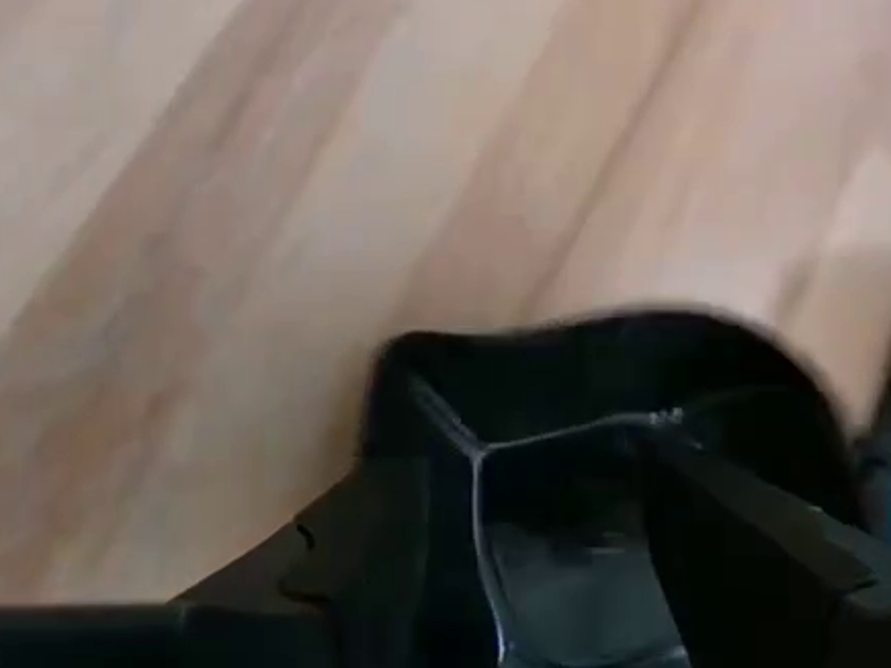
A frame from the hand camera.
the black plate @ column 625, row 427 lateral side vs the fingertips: right
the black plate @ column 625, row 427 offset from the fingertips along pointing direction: 0.9 inches
